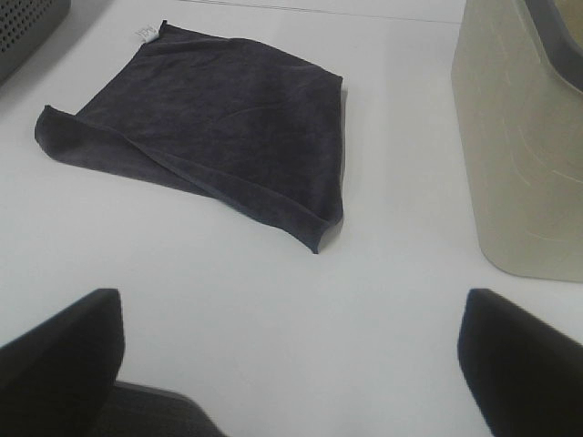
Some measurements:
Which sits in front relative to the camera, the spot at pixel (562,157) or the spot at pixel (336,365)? the spot at pixel (562,157)
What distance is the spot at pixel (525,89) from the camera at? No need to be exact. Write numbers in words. thirty-two centimetres
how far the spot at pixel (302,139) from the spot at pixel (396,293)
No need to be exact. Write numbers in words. twenty centimetres
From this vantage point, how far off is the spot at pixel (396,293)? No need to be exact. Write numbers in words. thirty-eight centimetres
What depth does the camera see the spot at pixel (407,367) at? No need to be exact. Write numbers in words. thirty-four centimetres
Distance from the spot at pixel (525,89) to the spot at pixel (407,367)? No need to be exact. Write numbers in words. twenty-two centimetres
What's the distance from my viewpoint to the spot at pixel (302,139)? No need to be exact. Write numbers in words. fifty centimetres
